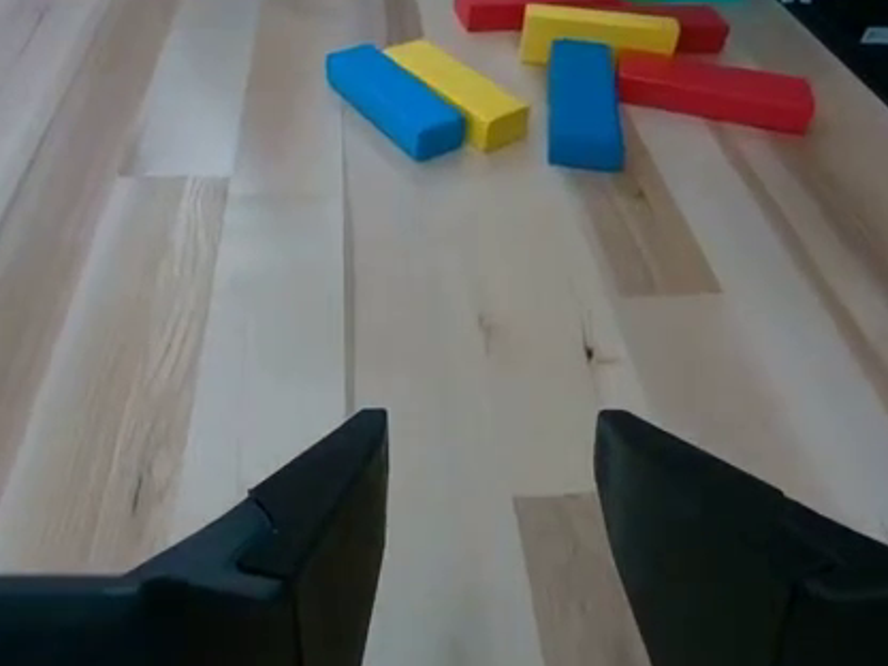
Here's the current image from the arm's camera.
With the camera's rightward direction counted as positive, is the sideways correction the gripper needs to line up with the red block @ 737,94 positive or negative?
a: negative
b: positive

b

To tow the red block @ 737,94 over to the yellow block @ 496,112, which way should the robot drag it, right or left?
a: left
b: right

a

